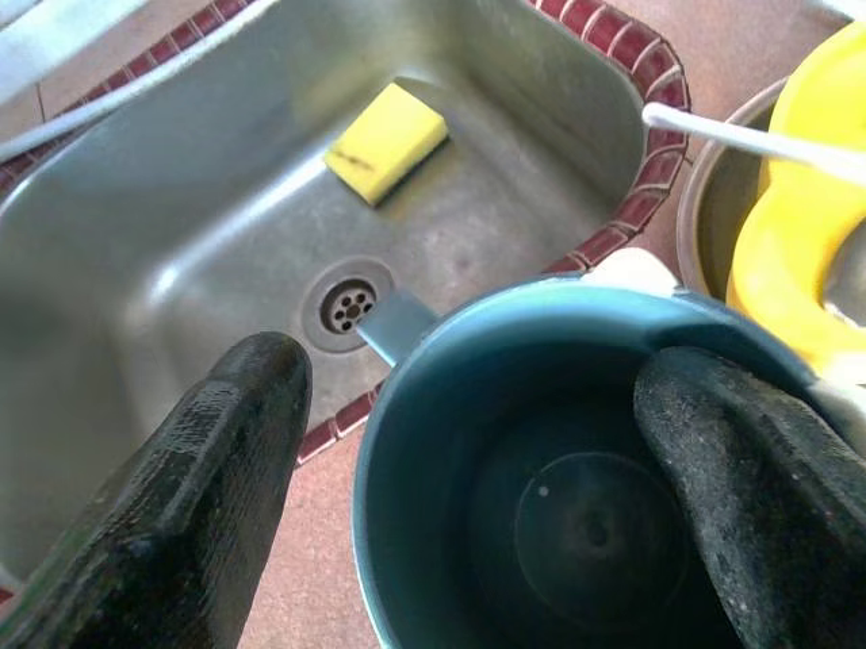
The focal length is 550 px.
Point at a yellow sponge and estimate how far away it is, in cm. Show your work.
Pixel: (393, 135)
Endpoints: (349, 184), (423, 103)
Apparent size = √((423 - 349)² + (184 - 103)²) = 110 px
True size ≈ 9.1 cm
Depth = focal length × true size / apparent size = 550 × 9.1 / 110 = 45.5 cm
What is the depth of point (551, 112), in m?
0.35
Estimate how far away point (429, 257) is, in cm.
43.6
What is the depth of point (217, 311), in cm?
47.7
